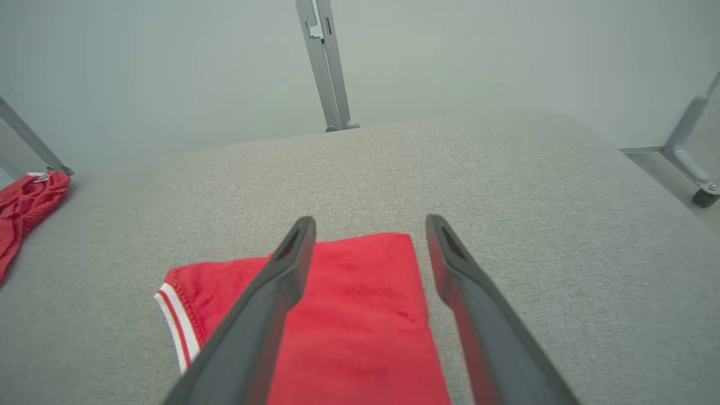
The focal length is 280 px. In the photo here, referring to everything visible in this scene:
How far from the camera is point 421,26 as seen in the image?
23.98 inches

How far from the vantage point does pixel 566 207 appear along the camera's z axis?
11.82 inches

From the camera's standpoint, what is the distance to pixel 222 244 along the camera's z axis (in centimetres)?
32.0

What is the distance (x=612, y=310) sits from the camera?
22.3cm

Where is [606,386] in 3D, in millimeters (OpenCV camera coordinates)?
(181, 136, 191)

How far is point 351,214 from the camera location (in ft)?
1.074

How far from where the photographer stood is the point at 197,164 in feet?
1.502

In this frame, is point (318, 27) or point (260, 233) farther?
point (318, 27)

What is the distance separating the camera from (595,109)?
2.424ft

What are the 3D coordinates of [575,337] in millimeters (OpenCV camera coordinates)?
(173, 109, 213)

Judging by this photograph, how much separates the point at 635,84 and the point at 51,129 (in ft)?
5.384

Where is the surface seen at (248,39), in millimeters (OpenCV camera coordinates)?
(-253, -370, 625)

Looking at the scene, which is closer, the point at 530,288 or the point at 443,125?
the point at 530,288

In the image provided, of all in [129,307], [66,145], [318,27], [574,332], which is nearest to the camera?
[574,332]

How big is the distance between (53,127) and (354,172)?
3.238 feet

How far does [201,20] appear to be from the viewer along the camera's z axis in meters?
0.595

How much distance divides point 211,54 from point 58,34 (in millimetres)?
355

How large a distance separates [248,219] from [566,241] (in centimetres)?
35.3

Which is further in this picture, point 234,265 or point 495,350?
point 234,265

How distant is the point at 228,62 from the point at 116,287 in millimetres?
564

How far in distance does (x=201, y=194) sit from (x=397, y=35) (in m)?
0.535

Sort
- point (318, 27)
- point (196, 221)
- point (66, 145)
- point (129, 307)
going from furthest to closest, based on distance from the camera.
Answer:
1. point (66, 145)
2. point (318, 27)
3. point (196, 221)
4. point (129, 307)

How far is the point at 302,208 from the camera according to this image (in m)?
0.344
